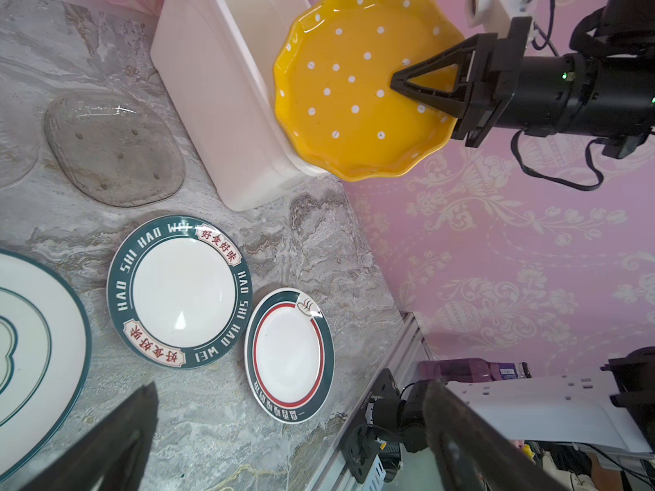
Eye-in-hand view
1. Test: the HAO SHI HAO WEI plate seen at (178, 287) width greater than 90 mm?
Yes
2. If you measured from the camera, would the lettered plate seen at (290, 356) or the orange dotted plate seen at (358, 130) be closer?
The orange dotted plate
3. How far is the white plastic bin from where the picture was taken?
About 313 mm
